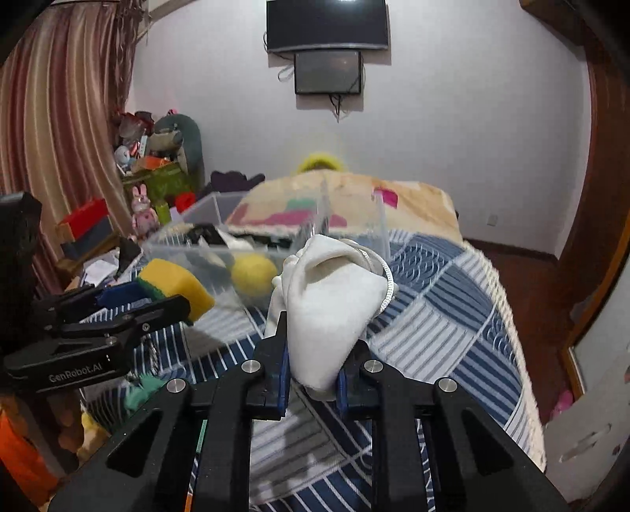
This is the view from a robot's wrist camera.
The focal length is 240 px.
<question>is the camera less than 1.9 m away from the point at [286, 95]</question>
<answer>yes</answer>
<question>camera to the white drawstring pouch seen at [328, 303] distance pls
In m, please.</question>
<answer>The white drawstring pouch seen at [328, 303] sits about 0.096 m away.</answer>
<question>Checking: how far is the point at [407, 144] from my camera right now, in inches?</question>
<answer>Its depth is about 51.2 in.</answer>
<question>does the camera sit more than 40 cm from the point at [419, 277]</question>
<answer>no</answer>
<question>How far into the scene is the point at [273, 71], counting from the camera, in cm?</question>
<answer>It's 119.5 cm away.</answer>
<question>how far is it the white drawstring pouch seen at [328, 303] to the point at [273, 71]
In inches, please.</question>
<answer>I'd say 65.6 in.</answer>
